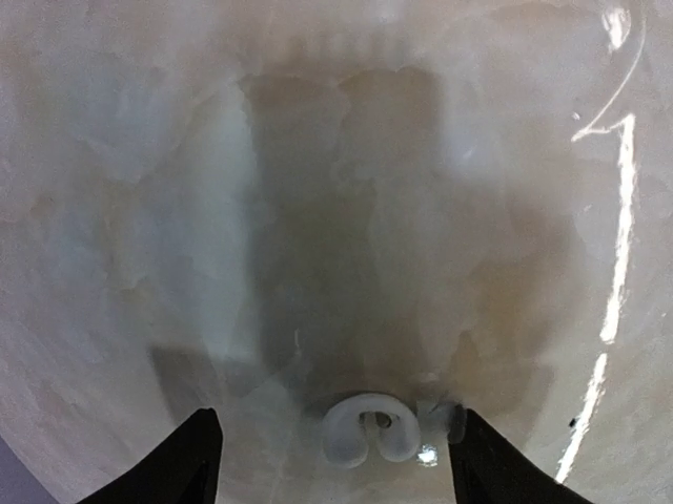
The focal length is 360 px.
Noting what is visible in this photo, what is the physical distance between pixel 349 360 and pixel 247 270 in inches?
1.37

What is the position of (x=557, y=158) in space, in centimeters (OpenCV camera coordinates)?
(4.9, -1.9, 6.6)

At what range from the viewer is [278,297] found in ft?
0.280

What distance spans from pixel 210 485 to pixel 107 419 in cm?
6.6

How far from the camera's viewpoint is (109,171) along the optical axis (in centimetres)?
7.9

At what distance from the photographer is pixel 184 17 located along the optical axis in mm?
64

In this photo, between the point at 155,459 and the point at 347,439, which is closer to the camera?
the point at 155,459

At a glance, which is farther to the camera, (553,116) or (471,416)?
(471,416)

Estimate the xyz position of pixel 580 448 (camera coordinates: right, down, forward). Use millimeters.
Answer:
(91, 75, 96)

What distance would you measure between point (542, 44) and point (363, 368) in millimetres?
88

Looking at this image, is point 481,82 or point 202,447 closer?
point 481,82

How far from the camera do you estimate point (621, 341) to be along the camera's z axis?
0.259 ft

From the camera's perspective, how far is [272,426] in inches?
4.06

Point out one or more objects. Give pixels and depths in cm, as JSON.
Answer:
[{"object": "white hooked earbud", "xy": [345, 435], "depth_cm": 9.8}]

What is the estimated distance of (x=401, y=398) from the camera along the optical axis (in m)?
0.093

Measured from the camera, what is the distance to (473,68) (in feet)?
0.204

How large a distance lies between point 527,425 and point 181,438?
0.102m

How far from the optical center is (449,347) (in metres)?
0.085
